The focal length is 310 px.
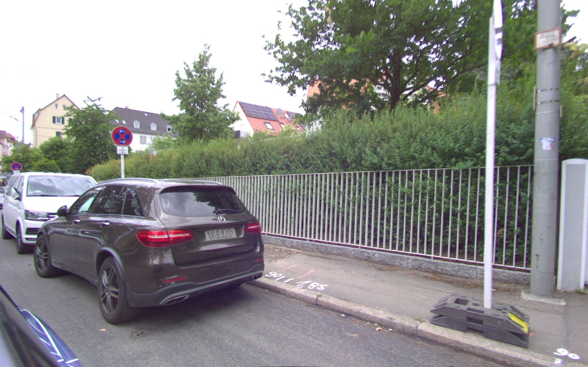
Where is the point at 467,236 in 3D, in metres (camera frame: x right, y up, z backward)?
(2.84, -0.83, -4.87)

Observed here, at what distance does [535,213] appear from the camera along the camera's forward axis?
13.8 feet

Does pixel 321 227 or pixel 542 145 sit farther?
pixel 321 227

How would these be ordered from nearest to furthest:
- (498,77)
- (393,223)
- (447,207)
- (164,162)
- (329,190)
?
1. (498,77)
2. (447,207)
3. (393,223)
4. (329,190)
5. (164,162)

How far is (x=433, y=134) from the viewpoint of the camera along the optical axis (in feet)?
17.2

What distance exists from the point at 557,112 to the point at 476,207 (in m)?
1.67

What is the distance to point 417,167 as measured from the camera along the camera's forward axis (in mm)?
5297

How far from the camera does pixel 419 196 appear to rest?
531cm

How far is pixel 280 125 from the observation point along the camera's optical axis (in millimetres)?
47124

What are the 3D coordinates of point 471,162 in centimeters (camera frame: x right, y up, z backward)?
(278, 30, -466)

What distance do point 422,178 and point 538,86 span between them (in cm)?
201

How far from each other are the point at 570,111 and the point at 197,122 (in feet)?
53.3

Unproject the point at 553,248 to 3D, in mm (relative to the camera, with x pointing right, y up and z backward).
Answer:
(3866, -944, -4470)

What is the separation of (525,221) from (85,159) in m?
43.9

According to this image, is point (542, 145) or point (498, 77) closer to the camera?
point (498, 77)

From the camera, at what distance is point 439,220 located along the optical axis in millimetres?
5164

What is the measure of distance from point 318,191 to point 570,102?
166 inches

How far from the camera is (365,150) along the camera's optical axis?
19.1ft

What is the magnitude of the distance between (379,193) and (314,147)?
1.90 metres

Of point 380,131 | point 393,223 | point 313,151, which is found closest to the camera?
point 393,223

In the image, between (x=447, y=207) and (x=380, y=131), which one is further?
(x=380, y=131)

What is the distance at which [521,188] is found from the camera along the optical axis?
440cm

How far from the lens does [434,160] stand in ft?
16.7
